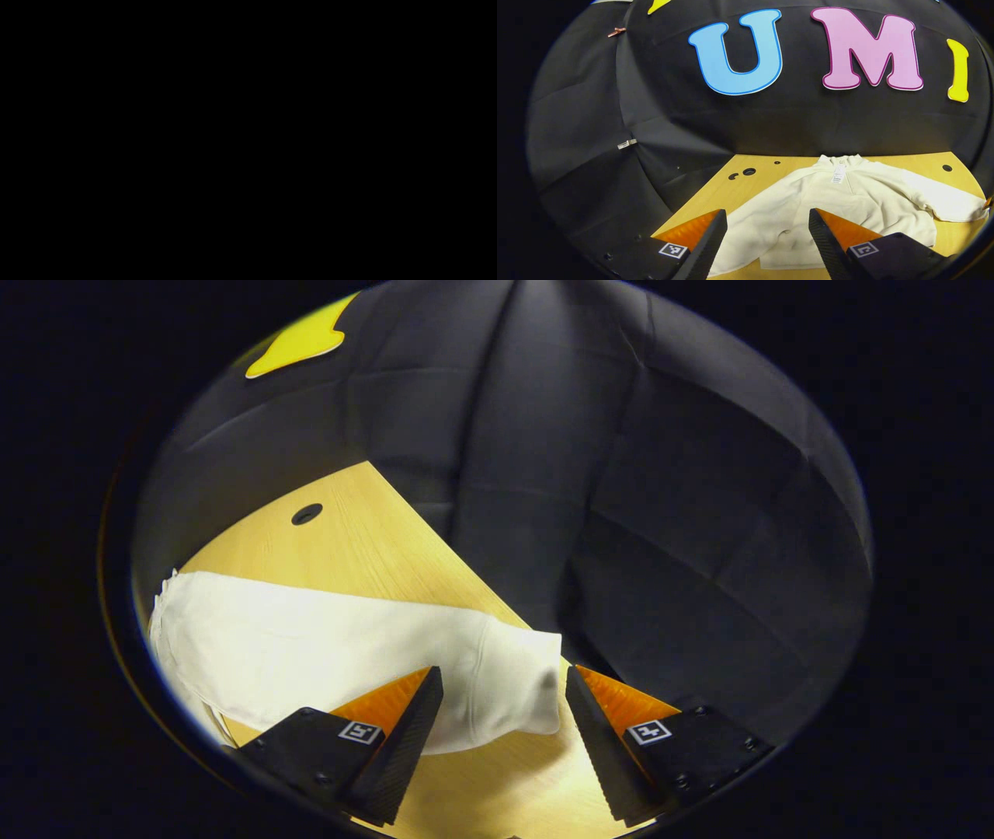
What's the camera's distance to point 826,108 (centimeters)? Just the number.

46.6

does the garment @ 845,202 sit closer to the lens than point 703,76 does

yes

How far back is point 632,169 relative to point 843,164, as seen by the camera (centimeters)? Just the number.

13.2

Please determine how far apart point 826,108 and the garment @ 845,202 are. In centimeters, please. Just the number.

33.1

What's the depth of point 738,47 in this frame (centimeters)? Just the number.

44.9

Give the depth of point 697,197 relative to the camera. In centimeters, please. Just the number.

54.5

